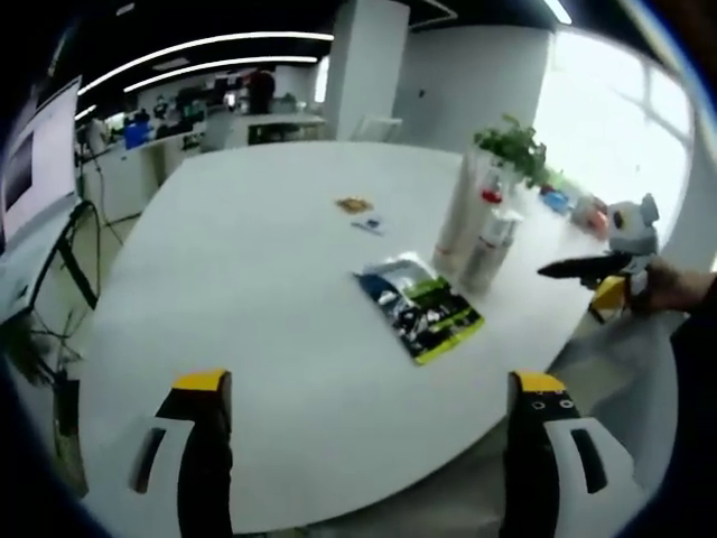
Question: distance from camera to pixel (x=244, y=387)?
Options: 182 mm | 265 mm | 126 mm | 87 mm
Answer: 182 mm

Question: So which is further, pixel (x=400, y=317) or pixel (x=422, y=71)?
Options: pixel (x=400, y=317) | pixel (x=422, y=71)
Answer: pixel (x=422, y=71)

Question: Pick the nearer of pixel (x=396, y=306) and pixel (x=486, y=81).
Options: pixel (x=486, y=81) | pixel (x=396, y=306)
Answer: pixel (x=396, y=306)

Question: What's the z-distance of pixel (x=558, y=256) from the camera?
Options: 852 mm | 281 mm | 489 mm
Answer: 489 mm

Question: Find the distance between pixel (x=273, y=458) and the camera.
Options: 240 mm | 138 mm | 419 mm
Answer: 138 mm

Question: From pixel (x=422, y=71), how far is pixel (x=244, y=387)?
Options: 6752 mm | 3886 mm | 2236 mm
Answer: 3886 mm

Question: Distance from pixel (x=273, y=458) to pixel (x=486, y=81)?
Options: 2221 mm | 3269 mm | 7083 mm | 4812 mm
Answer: 3269 mm

